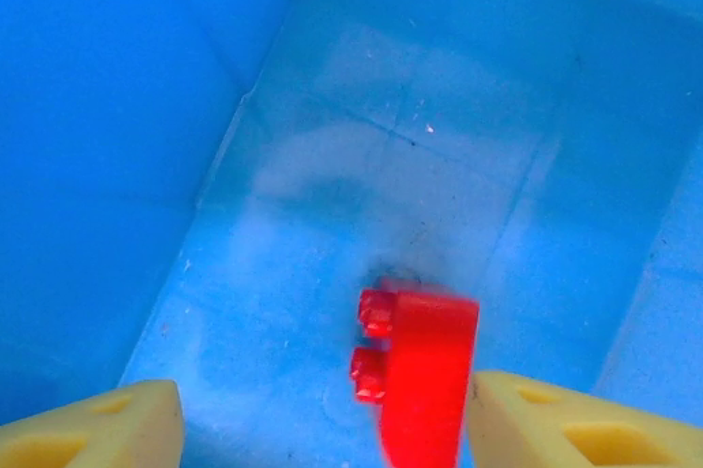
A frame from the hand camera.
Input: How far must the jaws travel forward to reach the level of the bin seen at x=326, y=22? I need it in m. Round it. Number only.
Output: 0.09
